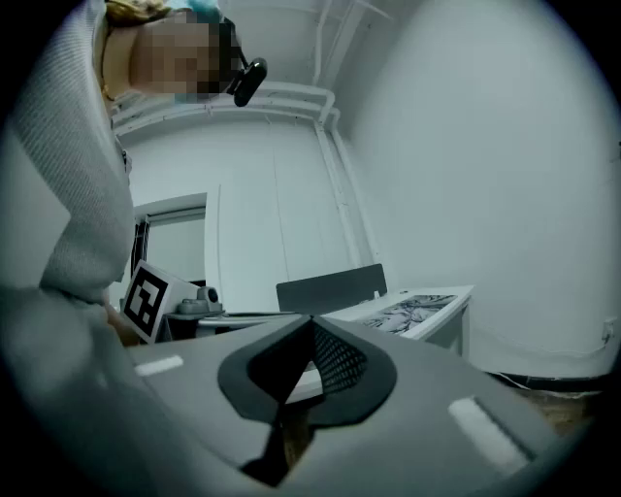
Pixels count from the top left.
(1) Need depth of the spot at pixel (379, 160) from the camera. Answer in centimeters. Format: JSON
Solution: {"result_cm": 122.8}
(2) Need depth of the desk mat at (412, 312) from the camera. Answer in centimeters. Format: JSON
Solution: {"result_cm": 56.5}
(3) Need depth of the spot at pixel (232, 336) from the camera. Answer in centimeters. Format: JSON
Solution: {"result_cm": 6.8}
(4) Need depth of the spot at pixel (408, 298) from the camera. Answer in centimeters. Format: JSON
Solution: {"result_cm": 79.7}
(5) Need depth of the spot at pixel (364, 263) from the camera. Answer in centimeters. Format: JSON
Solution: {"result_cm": 117.4}
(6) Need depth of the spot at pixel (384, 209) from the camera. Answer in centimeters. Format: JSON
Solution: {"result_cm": 127.8}
